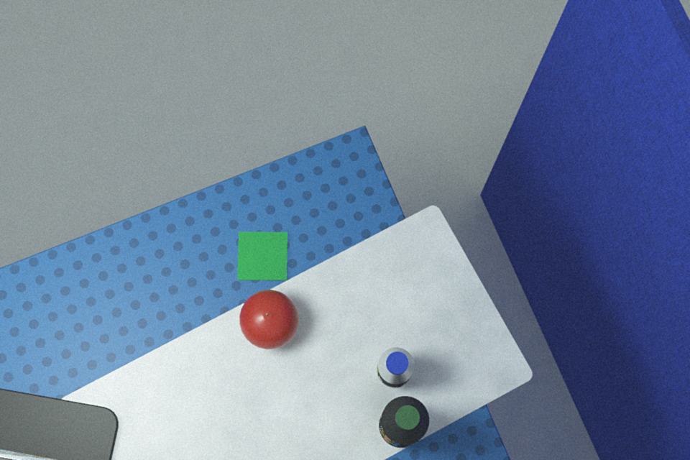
camera-to-bottle at pixel x=404, y=422 distance	1.40 m.
the tile at pixel x=262, y=256 z distance from camera	1.63 m.
the bottle at pixel x=404, y=422–the point at x=26, y=436 distance	0.55 m.
distance camera to the point at x=91, y=454	1.56 m.
farther target (the point at x=651, y=71, the point at x=244, y=75)	The point at x=244, y=75.
range to the point at x=462, y=316	1.62 m.
